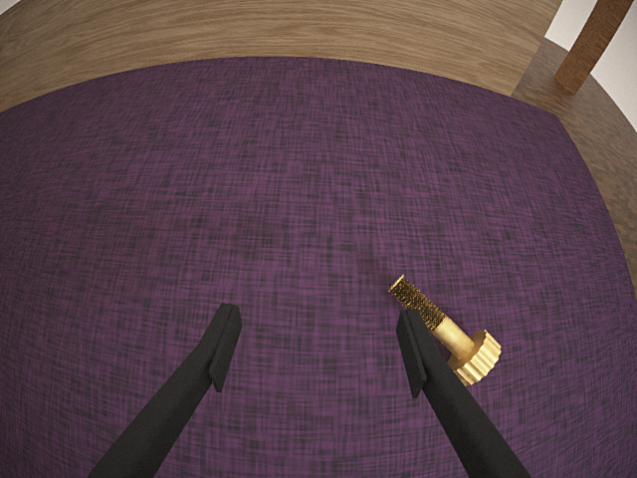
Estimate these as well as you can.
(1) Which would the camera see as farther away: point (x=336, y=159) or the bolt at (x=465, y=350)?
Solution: Point (x=336, y=159) is deeper.
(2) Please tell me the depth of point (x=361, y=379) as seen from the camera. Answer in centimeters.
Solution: It's roughly 17.3 centimeters from the lens.
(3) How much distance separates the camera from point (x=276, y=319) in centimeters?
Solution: Roughly 18.8 centimeters from the viewpoint.
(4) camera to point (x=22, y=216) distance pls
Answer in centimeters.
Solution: Maybe 20.3 centimeters.
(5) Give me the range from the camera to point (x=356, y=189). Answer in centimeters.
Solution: Maybe 24.1 centimeters.
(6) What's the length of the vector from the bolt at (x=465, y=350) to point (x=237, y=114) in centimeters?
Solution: It comes to 29.8 centimeters.
